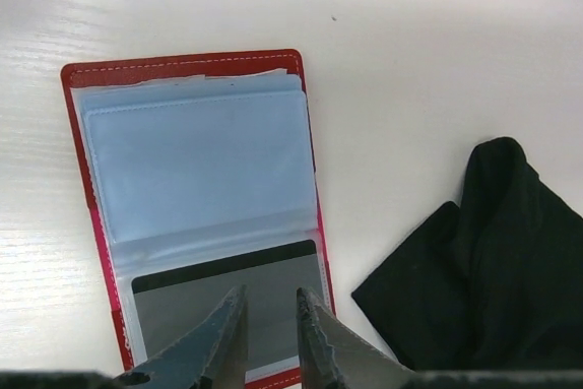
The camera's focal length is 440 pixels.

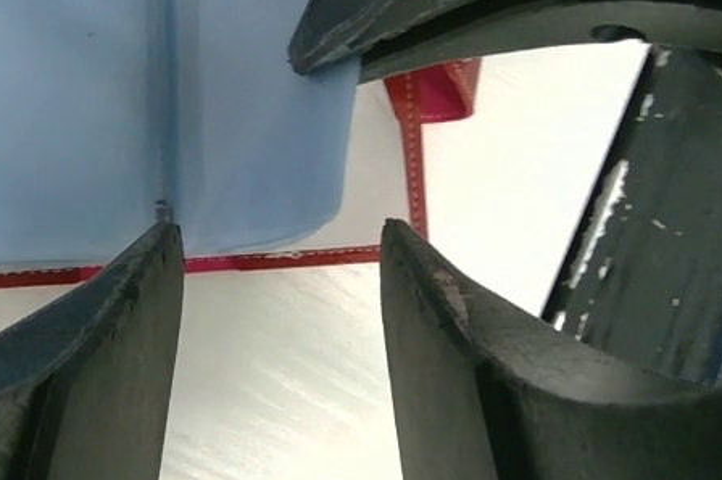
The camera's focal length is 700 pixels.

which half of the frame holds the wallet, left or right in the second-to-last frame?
left
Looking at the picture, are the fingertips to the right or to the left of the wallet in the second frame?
right
